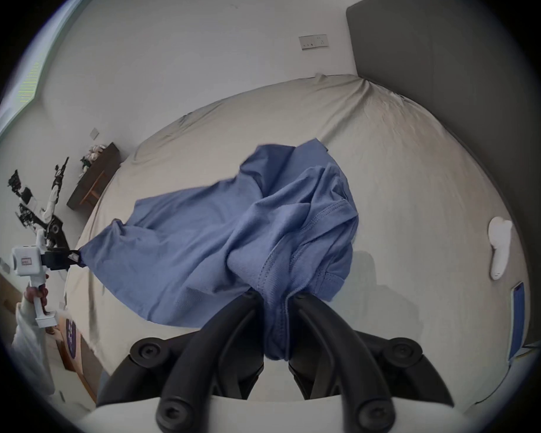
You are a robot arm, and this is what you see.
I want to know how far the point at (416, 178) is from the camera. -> I'd estimate 22.7 centimetres.
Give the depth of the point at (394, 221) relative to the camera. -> It's about 20.5 centimetres away.
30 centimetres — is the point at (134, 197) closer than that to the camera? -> no
